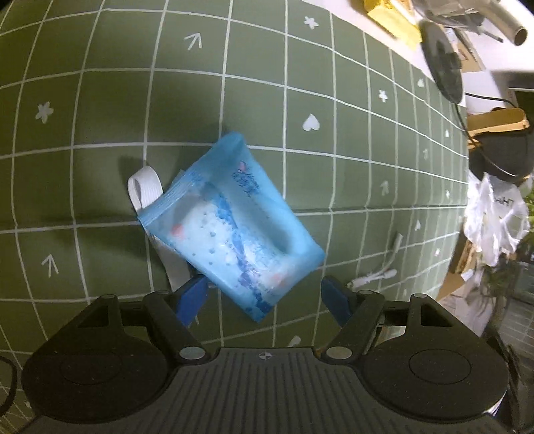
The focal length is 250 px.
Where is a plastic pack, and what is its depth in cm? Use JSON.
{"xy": [234, 227], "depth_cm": 14.3}
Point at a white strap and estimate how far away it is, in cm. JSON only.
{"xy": [144, 187], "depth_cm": 12.5}
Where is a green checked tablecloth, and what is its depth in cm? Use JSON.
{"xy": [100, 100], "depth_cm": 10.7}
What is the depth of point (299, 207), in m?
0.18
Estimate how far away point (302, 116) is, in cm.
17.1
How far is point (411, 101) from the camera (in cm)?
23.6
